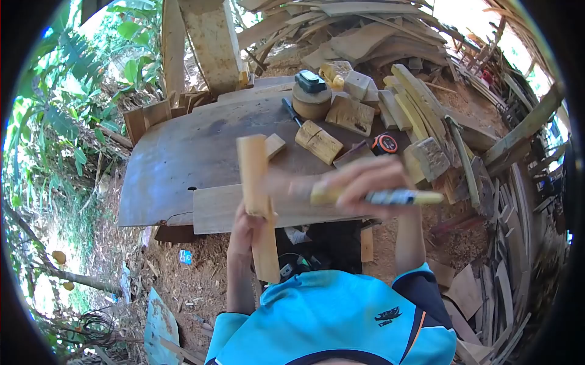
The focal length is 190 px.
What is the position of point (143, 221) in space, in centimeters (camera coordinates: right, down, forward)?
(-41.1, 9.8, 39.8)

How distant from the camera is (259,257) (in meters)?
0.288

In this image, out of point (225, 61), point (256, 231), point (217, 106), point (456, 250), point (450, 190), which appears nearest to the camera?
point (256, 231)

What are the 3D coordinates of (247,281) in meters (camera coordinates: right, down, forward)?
(-0.080, 0.179, 0.314)

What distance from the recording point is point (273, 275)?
0.289 m

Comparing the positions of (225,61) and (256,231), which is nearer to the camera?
(256,231)

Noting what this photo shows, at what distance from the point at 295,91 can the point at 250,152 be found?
262mm

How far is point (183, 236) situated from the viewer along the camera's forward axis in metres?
1.181

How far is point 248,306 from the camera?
0.320 meters

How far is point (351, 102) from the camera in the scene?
0.448m

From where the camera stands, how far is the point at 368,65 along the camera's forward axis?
154.3cm

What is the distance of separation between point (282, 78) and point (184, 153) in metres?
0.503

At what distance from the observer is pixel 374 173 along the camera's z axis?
0.175m

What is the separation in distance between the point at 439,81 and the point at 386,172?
2.813 meters

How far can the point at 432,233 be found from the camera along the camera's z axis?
3.389 ft

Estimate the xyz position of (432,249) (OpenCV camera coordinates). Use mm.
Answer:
(1014, 456, 1002)

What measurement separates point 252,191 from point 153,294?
1.949m

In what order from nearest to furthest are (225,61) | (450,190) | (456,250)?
1. (450,190)
2. (225,61)
3. (456,250)

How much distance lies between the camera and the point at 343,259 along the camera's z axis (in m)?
0.471

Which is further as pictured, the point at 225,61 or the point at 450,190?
the point at 225,61

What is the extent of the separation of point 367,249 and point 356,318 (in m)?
0.946

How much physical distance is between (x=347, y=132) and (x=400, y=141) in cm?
16.4
